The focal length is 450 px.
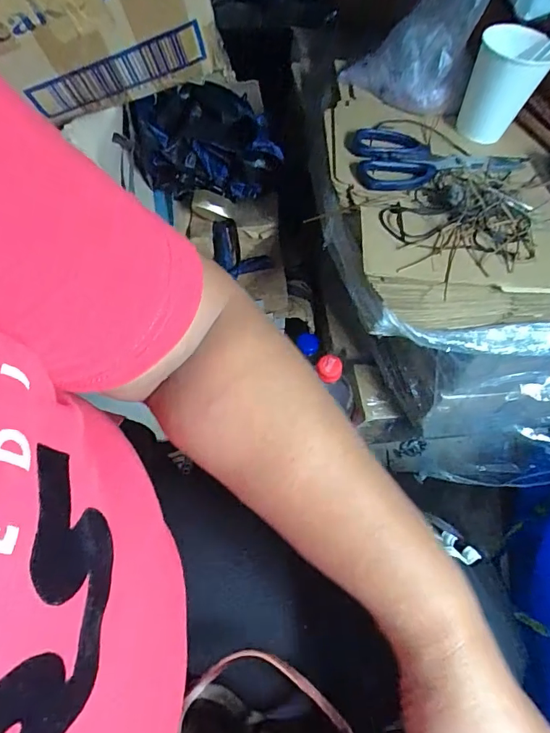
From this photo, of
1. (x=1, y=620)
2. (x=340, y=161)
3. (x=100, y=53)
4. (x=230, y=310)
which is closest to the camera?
(x=1, y=620)

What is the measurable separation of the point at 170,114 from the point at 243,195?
0.12 metres

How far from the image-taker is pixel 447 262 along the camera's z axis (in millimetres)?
393

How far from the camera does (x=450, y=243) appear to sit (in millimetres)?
403

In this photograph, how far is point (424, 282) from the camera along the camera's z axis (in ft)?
1.27

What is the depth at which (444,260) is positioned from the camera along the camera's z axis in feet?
1.29

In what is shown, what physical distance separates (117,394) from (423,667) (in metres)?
0.20

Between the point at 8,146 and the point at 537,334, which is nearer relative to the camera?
the point at 8,146

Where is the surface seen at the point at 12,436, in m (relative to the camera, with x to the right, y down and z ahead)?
(-0.078, 0.021, 0.132)

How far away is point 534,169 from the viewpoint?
18.16 inches

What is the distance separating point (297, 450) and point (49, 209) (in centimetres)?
14.6

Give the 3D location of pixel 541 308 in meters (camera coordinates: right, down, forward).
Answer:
(0.241, -0.053, 0.403)

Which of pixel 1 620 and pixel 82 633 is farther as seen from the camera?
pixel 82 633

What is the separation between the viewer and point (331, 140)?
1.578 ft

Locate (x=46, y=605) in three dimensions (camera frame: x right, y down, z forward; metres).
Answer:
(-0.067, 0.070, 0.131)

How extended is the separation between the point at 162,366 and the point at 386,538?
5.56 inches

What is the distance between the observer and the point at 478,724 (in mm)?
190

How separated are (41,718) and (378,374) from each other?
54.5cm

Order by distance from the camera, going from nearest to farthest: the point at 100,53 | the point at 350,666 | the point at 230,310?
the point at 230,310 < the point at 350,666 < the point at 100,53

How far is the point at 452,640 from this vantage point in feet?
0.65

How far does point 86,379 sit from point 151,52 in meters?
0.34

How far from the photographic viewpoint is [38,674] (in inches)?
5.10

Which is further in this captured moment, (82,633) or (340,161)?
(340,161)
